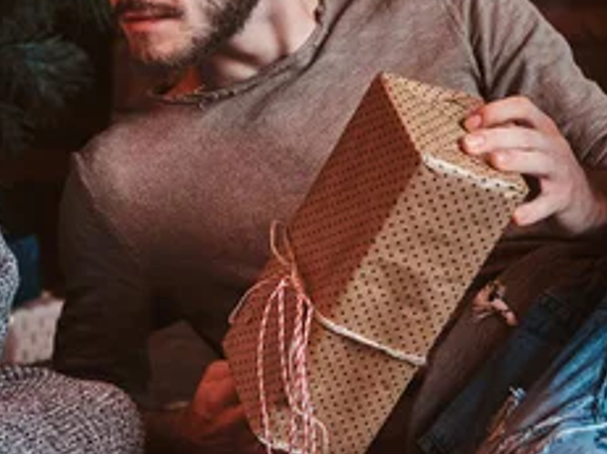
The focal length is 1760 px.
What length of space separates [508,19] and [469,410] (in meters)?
0.47

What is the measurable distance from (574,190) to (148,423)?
83cm

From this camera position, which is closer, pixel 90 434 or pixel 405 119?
pixel 405 119

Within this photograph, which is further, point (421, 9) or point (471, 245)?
point (421, 9)

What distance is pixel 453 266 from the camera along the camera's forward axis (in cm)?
138

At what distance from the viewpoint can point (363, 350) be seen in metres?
1.42

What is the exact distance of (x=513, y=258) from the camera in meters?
1.72

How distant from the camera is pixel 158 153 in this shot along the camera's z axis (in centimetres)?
184

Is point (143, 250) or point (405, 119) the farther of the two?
point (143, 250)

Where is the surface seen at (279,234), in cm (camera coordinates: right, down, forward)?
(-2, 1, 154)

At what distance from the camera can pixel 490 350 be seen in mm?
1573

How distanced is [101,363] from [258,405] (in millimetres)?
452

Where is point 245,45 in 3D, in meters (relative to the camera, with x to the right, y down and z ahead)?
(-0.06, -0.19, 1.84)

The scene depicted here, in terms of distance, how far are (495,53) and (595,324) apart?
468 millimetres

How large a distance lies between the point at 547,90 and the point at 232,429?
1.56 feet

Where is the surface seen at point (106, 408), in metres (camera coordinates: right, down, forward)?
(-0.19, 0.17, 1.68)

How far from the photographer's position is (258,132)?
5.92ft

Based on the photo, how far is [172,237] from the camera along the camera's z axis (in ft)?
6.02

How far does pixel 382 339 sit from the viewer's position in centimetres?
142

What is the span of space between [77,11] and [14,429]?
0.98 metres

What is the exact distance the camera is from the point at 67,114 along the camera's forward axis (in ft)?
11.1
